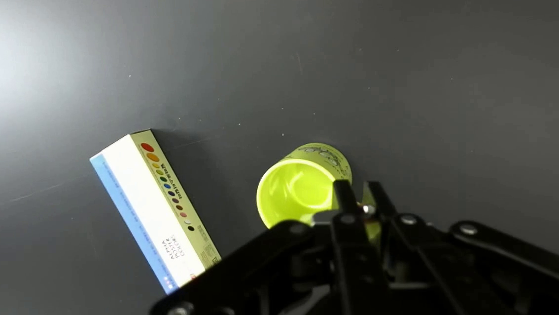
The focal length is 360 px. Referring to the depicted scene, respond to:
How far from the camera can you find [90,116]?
1.665 ft

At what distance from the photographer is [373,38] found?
38.5 cm

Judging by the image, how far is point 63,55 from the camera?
49.7 cm

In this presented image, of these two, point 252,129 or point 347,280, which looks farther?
point 252,129

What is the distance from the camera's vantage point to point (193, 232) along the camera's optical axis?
470mm

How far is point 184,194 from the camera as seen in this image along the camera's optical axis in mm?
485

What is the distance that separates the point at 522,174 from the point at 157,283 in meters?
0.50

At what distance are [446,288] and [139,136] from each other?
43.6 cm

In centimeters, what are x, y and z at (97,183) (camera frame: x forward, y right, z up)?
(53.0, -26.1, -3.8)

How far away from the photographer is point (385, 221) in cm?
13.4

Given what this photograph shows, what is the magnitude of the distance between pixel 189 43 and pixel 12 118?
1.016ft

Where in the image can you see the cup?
[292, 191]

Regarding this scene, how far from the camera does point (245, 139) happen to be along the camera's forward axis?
0.45m

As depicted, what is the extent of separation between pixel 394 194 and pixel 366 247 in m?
0.33

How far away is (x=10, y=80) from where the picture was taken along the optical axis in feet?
1.74

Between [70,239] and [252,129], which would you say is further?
[70,239]

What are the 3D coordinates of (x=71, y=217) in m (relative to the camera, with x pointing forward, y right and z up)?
(0.558, -0.313, -0.091)

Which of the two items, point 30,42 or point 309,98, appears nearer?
point 309,98
